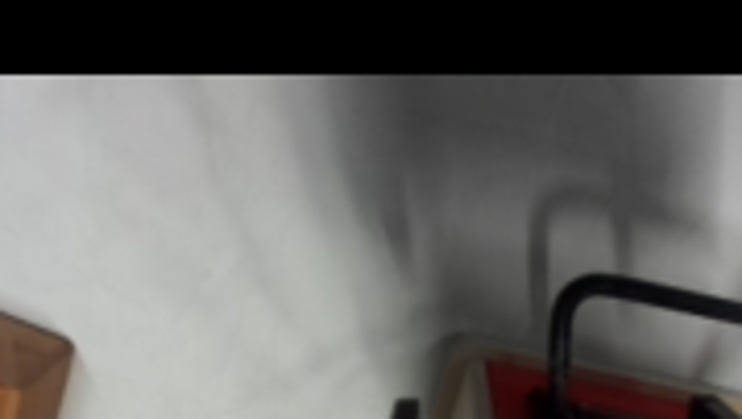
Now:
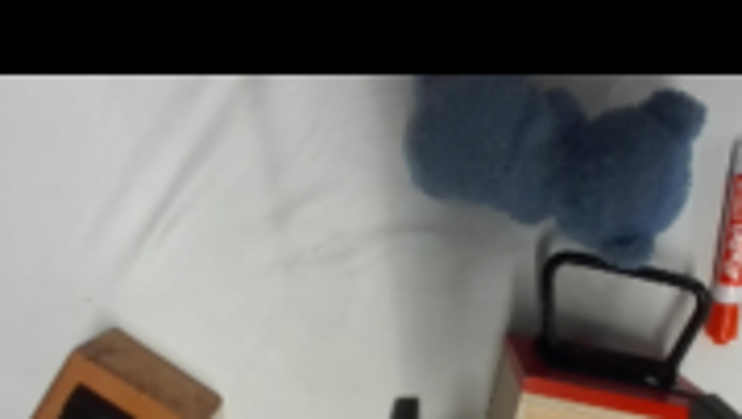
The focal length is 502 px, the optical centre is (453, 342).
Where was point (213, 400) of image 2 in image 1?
[55, 345]
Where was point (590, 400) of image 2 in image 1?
moved
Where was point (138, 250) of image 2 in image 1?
out of view
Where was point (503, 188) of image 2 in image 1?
out of view
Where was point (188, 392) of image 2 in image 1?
[2, 339]
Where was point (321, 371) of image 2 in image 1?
[205, 272]
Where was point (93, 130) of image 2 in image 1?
out of view
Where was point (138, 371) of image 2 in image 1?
out of view
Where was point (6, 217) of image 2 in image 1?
out of view
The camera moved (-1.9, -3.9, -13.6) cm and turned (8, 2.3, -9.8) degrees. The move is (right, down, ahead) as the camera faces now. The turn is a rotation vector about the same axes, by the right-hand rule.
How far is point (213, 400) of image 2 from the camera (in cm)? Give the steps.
In image 1: (55, 345)
Lens distortion: small
Without the rotation = (55, 345) rotated by (-8, -2.3, 9.8) degrees = (20, 344)
Parallax in x = 20 − 213 = -193 px
Pixels from centre = 20 − 453 = -433 px
Depth = (focal length × move right − pixels from centre × move ahead) ÷ parallax = (502 × (-1.9) − (-433) × (-13.6)) ÷ (-193) = (-953.8 − 5888.8) ÷ (-193) = -6842.6 ÷ (-193) = 35.5 cm
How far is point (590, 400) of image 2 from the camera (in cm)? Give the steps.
In image 1: it moved, so can't triangulate
Estimated depth ≈ 27.1 cm
